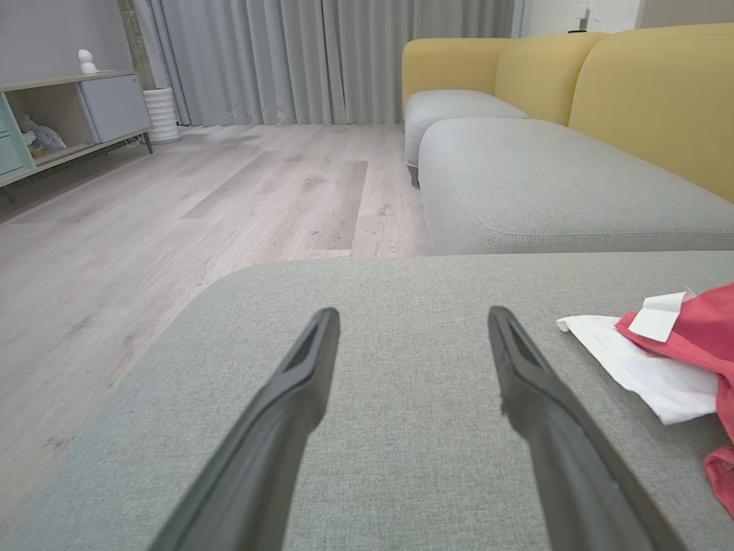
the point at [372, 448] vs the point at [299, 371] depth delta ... 145 mm
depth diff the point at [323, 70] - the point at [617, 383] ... 3105 mm
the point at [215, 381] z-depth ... 300 mm
